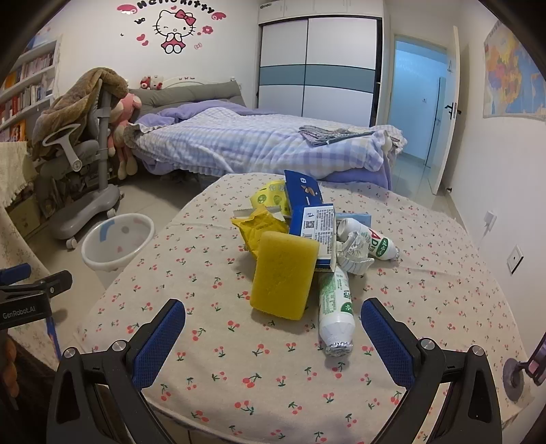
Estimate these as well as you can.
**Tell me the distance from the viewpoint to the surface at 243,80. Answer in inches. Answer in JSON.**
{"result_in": 87.4}

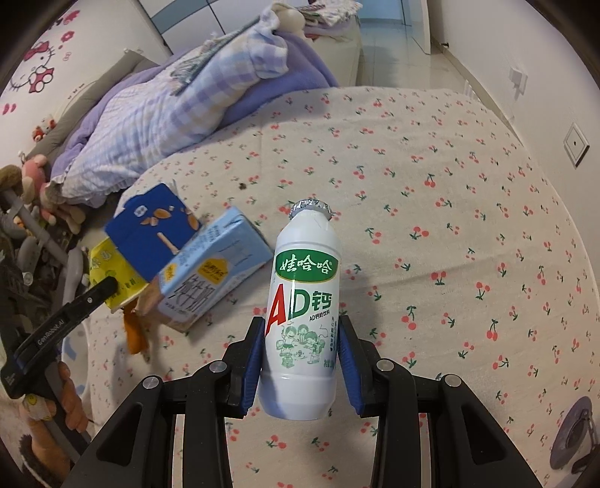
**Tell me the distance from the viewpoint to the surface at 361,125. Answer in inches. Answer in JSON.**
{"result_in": 10.0}

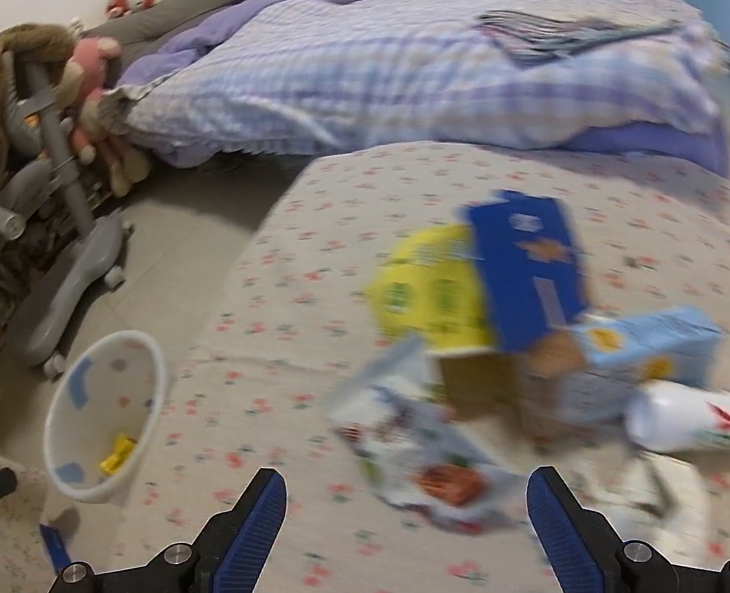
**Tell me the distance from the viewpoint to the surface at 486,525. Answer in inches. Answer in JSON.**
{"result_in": 6.7}

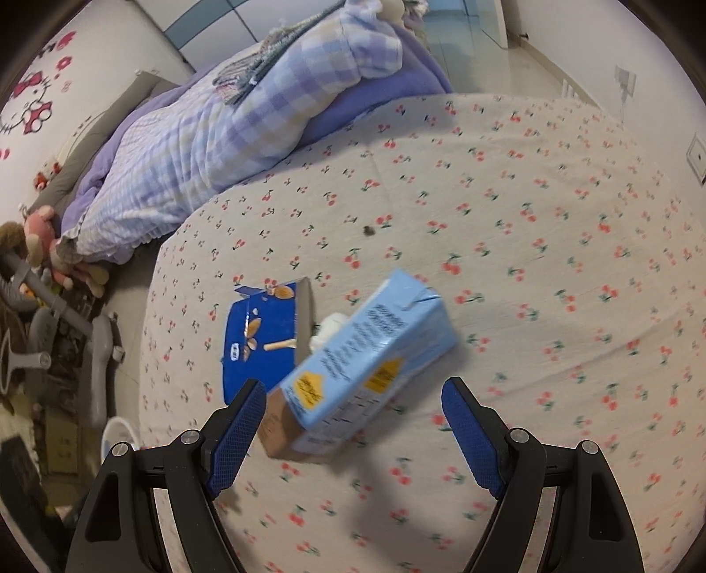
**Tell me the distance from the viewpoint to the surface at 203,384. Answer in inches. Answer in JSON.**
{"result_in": 8.8}

